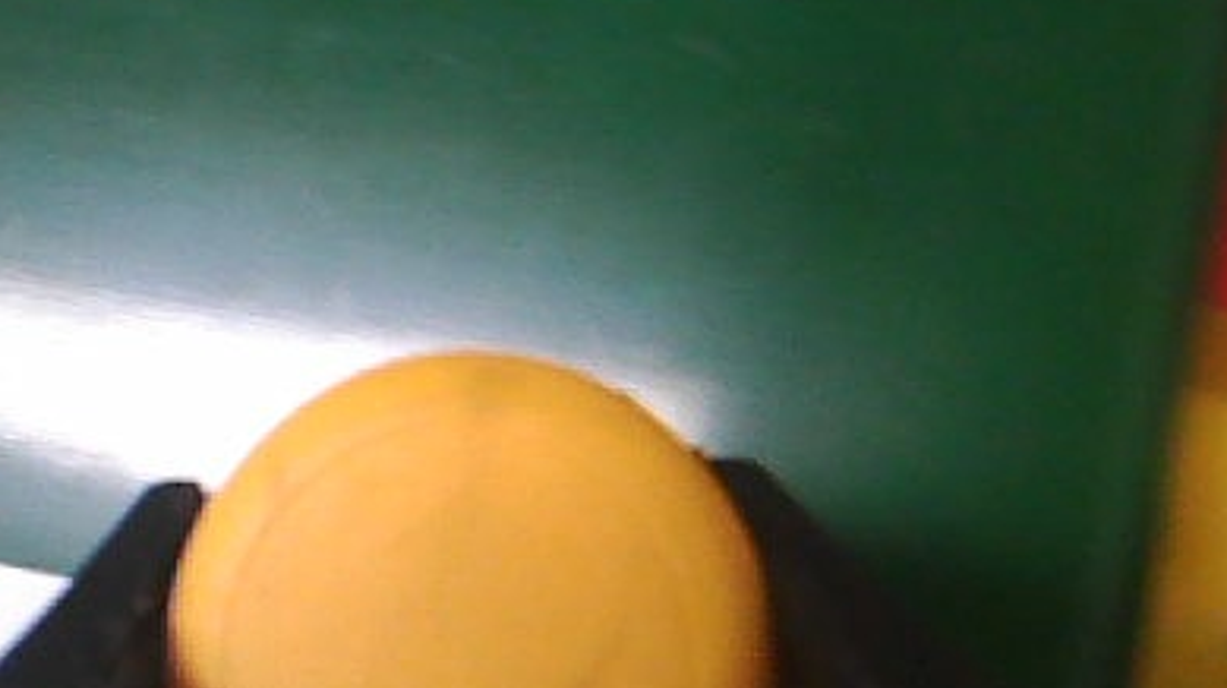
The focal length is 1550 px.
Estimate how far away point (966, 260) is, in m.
0.228
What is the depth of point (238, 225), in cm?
25.2
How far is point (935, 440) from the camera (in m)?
0.224
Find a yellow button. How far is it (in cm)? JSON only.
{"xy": [474, 676], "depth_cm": 8.8}
